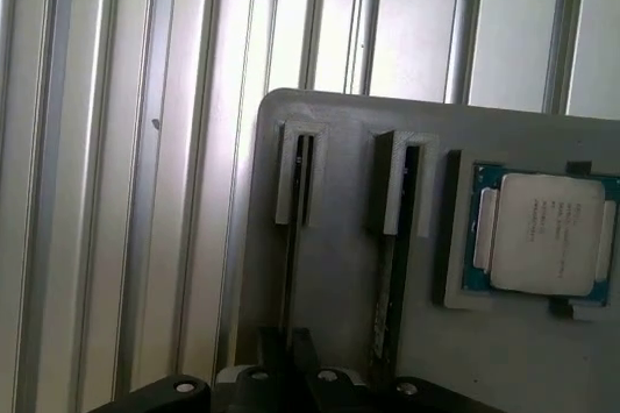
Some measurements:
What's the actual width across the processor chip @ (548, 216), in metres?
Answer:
Looks like 0.038 metres.
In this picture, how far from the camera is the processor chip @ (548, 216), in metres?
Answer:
Its depth is about 0.160 metres.
